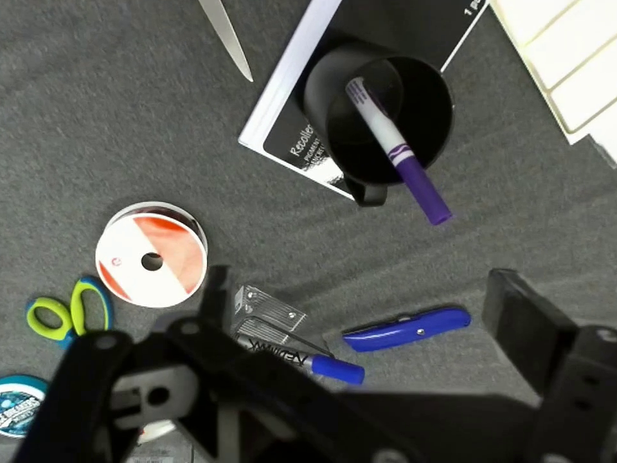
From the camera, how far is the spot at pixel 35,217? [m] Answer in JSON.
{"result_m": 0.425}
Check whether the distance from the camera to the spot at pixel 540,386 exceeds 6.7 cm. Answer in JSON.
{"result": true}
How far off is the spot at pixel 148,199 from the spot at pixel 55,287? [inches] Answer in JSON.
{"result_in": 5.5}
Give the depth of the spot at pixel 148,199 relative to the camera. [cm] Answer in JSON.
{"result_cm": 43.1}
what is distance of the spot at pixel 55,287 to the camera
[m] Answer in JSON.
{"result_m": 0.461}
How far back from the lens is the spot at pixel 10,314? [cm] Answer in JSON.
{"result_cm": 46.8}
